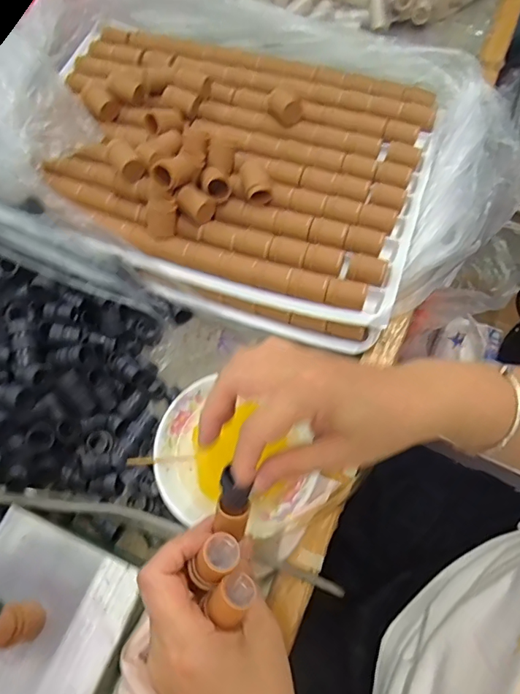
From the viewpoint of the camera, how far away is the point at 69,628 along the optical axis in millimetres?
328

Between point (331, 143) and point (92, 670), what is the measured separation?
19.51 inches

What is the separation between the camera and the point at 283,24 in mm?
535

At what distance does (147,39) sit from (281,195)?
0.956 feet

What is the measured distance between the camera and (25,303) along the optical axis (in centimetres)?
41.2

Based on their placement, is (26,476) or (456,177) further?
(456,177)

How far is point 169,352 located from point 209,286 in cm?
7.6

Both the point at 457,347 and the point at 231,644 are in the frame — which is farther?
the point at 457,347

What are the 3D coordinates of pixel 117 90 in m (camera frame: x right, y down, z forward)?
(-0.153, -0.274, 0.513)

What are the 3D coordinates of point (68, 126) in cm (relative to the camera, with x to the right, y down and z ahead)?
(-19.2, -22.1, 48.1)

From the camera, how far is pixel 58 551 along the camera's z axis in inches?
13.69

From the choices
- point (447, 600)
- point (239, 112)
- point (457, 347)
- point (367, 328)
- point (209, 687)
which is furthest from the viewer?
point (457, 347)

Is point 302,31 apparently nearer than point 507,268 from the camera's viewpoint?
Yes

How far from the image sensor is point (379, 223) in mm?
447

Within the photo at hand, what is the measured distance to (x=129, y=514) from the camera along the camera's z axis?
0.374 m

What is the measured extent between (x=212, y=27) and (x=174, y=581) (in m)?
0.594

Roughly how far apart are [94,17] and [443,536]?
2.358 feet

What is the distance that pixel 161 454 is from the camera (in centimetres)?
39.4

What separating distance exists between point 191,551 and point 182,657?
0.050 meters

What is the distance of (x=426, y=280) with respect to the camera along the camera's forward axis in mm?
440

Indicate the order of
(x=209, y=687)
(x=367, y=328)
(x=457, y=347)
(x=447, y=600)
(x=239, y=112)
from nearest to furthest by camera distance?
(x=209, y=687) → (x=447, y=600) → (x=367, y=328) → (x=239, y=112) → (x=457, y=347)

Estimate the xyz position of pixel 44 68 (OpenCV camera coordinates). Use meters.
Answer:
(-0.213, -0.276, 0.476)

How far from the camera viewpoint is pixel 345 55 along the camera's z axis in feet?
1.763
